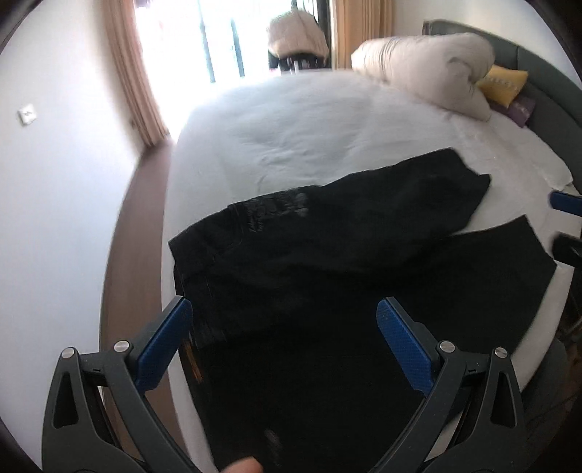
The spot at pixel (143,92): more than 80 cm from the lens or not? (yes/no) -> yes
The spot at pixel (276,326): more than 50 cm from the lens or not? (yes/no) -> no
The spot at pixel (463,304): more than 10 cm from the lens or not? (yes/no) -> yes
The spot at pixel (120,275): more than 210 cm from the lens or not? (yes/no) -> no
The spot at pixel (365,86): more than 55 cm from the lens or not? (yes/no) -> yes
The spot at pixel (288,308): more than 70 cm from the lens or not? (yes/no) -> no
